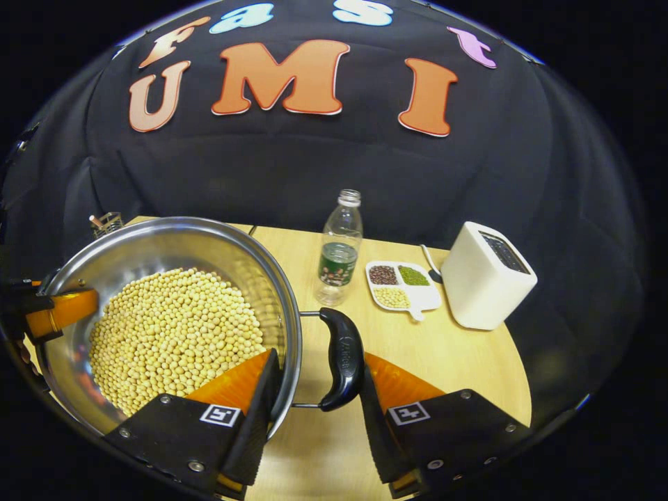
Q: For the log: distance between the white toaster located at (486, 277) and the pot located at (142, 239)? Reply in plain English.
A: A string stretched from the white toaster located at (486, 277) to the pot located at (142, 239) would measure 19.7 inches.
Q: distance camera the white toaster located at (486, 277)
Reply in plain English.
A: From where the picture was taken, the white toaster located at (486, 277) is about 12.7 inches away.
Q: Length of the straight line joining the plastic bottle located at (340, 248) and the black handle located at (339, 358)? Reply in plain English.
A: The distance of the plastic bottle located at (340, 248) from the black handle located at (339, 358) is about 8.6 inches.
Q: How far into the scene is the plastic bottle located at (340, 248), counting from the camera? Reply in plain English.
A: The scene depth at the plastic bottle located at (340, 248) is 12.7 inches.
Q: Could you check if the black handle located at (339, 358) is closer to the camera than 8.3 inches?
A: Yes
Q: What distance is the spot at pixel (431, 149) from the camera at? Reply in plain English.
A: Seen from the camera, the spot at pixel (431, 149) lies at a depth of 21.1 inches.
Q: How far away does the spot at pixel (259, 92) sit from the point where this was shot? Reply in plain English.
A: As far as I can tell, the spot at pixel (259, 92) is 16.6 inches from the camera.
